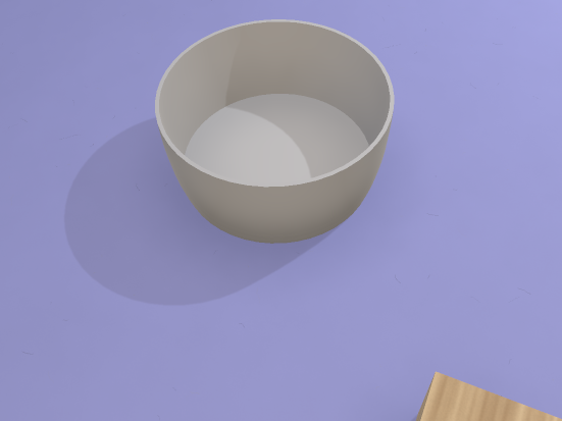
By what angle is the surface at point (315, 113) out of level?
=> 0 degrees
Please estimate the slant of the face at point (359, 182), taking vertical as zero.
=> 4 degrees
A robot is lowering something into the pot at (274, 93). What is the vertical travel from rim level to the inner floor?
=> 0.054 metres
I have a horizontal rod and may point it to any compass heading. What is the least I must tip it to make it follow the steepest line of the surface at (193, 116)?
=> 80 degrees
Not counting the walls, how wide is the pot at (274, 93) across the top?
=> 0.126 metres
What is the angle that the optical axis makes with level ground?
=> 53 degrees
